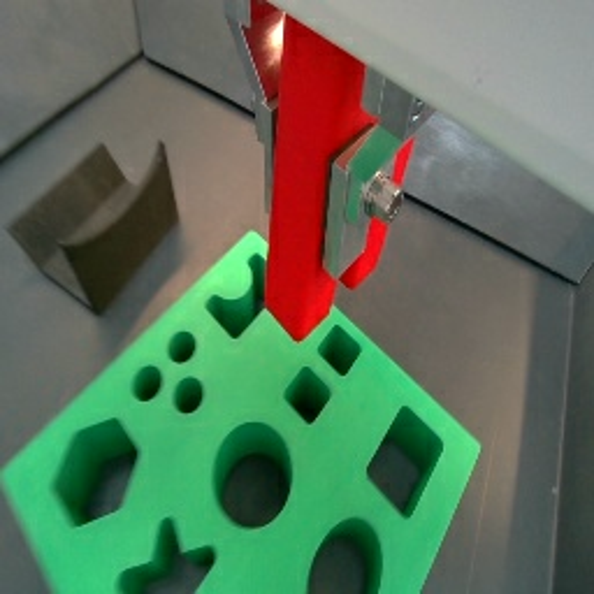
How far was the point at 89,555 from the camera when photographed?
21.2 cm

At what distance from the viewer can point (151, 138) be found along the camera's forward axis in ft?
1.545

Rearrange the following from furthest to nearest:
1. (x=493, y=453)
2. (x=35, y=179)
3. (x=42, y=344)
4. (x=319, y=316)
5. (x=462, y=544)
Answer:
(x=35, y=179) > (x=42, y=344) > (x=493, y=453) > (x=462, y=544) > (x=319, y=316)

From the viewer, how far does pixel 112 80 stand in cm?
52.8

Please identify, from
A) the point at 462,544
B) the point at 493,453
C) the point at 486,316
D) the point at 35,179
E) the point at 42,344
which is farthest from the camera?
the point at 35,179

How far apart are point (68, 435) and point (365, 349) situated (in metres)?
0.216

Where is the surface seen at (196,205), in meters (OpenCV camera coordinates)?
(-0.108, -0.081, 0.419)

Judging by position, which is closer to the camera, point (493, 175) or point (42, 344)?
point (42, 344)

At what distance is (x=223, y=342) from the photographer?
0.282m

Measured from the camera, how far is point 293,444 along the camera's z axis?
0.248 m

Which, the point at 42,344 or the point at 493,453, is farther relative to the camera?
the point at 42,344

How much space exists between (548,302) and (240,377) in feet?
1.075

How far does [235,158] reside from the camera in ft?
1.504

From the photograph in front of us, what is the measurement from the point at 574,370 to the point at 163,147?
0.421 metres

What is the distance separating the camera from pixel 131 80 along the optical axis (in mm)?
531

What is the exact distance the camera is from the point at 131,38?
0.550m

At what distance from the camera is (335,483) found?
237mm

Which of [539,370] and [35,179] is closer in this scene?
[539,370]

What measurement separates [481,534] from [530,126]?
28.2 centimetres

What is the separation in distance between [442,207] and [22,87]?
20.80 inches

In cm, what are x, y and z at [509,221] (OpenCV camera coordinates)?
(24.5, -6.5, 40.3)

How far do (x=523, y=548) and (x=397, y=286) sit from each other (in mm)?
195

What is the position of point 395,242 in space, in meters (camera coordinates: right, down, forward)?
(0.118, -0.048, 0.406)
